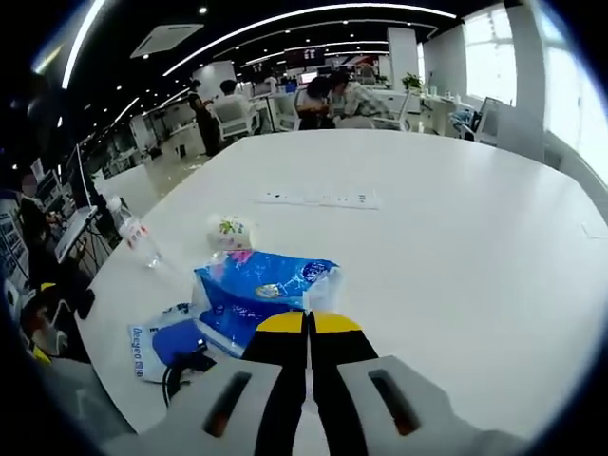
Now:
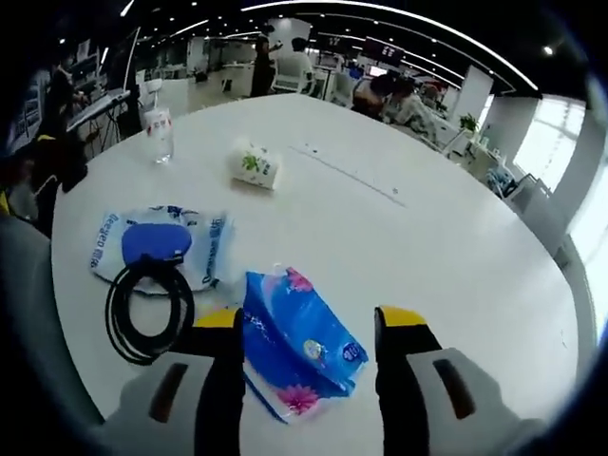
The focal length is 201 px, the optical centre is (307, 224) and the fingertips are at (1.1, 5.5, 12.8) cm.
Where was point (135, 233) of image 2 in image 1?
[160, 337]
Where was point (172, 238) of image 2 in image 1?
[191, 332]
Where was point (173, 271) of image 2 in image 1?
[203, 357]
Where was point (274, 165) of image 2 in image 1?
[247, 227]
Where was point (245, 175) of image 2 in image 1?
[223, 240]
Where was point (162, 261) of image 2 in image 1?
[192, 353]
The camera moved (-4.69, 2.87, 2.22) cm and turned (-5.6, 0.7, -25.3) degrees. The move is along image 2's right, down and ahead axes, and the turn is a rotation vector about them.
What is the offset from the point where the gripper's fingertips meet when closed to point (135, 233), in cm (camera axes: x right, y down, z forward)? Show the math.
Match in image 1: (160, 337)
Lens distortion: too large to triangulate
Estimated depth ≈ 19.6 cm
Right of the camera ≈ -23.3 cm
Down from the camera ≈ 1.2 cm
From the fingertips = (right, down, depth) - fingertips = (-23.3, 1.2, 19.6) - (1.1, 5.5, 12.8) = (-24.4, -4.3, 6.8) cm
Between the fingers? no
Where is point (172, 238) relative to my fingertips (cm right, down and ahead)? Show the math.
Match in image 1: (191, 332)
Lens distortion: too large to triangulate
Estimated depth ≈ 20.6 cm
Right of the camera ≈ -16.7 cm
Down from the camera ≈ 1.8 cm
From the fingertips = (right, down, depth) - fingertips = (-16.7, 1.8, 20.6) - (1.1, 5.5, 12.8) = (-17.8, -3.7, 7.8) cm
Between the fingers? no
